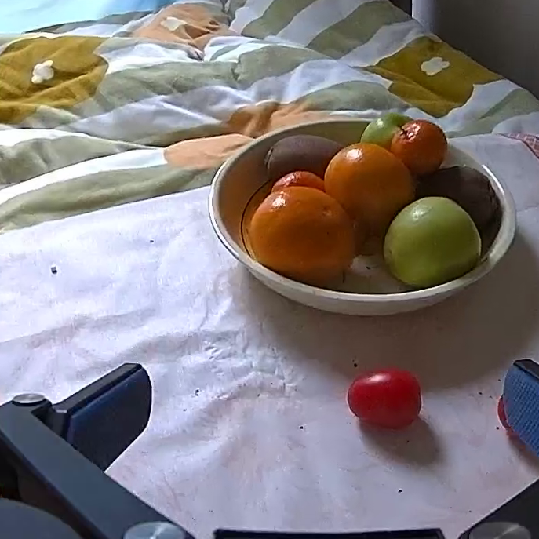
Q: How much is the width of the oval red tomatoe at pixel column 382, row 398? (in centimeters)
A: roughly 3.6 centimeters
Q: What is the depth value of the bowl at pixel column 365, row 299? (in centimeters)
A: roughly 30.5 centimeters
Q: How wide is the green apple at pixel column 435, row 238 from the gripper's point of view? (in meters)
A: roughly 0.055 meters
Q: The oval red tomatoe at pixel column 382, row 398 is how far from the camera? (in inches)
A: roughly 10.8 inches
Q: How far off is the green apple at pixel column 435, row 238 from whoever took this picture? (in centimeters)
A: roughly 32.5 centimeters
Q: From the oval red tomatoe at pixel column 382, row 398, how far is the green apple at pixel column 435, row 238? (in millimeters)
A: roughly 98 millimeters
